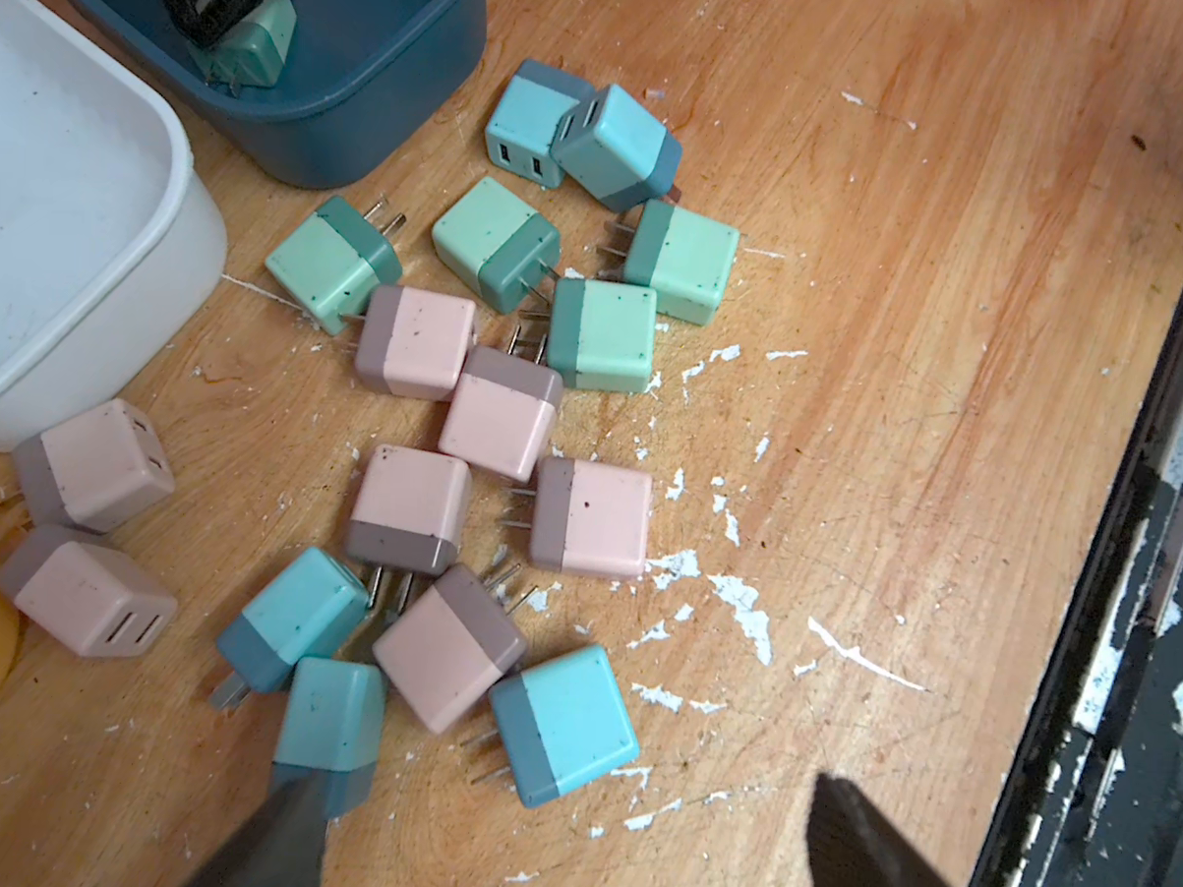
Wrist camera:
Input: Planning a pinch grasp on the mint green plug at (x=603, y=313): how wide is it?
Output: A grasp on the mint green plug at (x=603, y=313) requires a jaw opening of about 0.044 m.
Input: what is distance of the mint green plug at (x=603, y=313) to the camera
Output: The mint green plug at (x=603, y=313) appears at a camera distance of 0.284 m.
